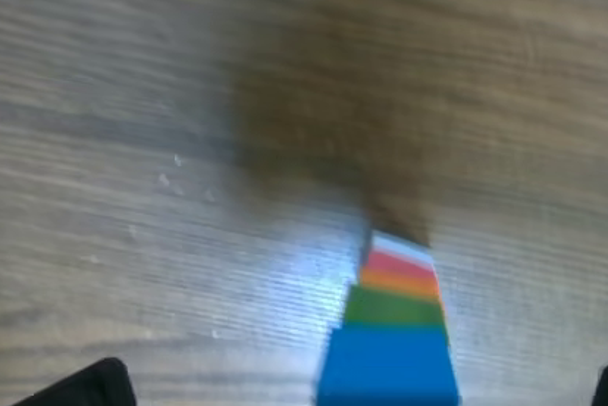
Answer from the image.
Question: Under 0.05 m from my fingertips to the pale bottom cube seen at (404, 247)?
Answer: no

